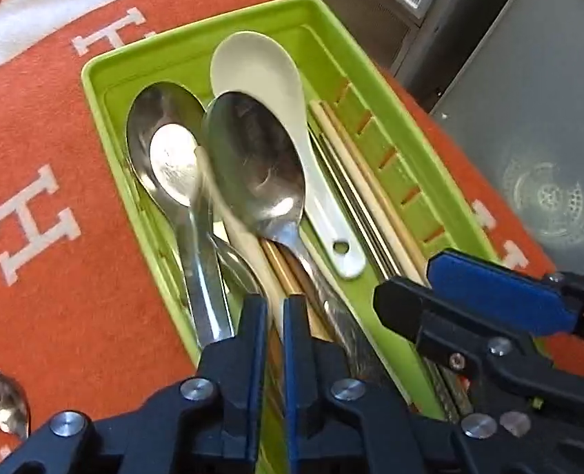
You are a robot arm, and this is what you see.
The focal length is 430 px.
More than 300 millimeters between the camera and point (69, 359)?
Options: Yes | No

No

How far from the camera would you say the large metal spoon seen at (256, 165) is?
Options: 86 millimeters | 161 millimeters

161 millimeters

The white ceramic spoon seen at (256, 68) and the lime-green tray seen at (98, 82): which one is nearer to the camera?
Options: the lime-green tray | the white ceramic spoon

the lime-green tray

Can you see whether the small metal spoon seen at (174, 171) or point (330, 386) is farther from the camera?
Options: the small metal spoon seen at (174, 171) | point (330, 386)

the small metal spoon seen at (174, 171)

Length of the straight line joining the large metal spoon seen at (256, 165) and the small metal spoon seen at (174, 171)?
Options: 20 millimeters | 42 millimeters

42 millimeters

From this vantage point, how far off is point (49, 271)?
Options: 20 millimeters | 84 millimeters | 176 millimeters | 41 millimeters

176 millimeters

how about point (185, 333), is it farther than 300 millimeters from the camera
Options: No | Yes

No

